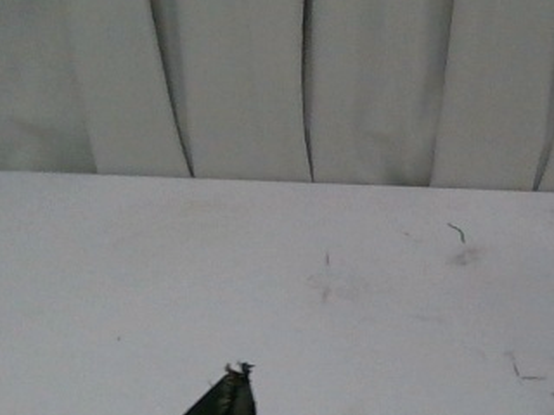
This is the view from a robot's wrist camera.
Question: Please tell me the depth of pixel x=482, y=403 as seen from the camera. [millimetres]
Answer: 432

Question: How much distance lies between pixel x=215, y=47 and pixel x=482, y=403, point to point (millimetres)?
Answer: 375

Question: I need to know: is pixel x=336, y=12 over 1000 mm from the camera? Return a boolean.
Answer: False

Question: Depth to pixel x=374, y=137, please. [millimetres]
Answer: 663

